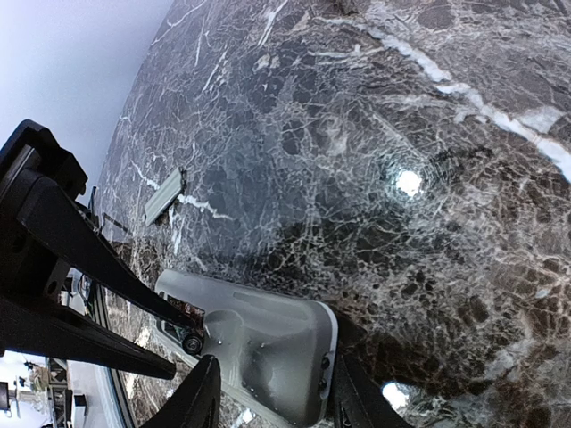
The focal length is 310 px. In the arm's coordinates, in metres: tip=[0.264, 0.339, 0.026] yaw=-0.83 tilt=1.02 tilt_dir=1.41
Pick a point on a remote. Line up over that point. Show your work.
Remote: at (267, 334)
Going straight down, the gripper lands at: (278, 369)
Error right in the picture ~ -0.005 m
Error up in the picture ~ 0.012 m
Picture right, in the arm's axes = (cos(yaw), sin(yaw)) = (cos(-0.83), sin(-0.83)) = (0.675, -0.738)
Picture up, in the arm's axes = (-sin(yaw), cos(yaw)) = (0.738, 0.675)
Move = error right * picture right + error up * picture up = -0.005 * (0.675, -0.738) + 0.012 * (0.738, 0.675) = (0.005, 0.012) m
New position = tip + move = (0.264, 0.339) + (0.005, 0.012) = (0.269, 0.351) m
Length of the move = sqrt(0.005**2 + 0.012**2) = 0.013 m
Lined up before moving (within 0.02 m)? 0.013 < 0.02, so yes
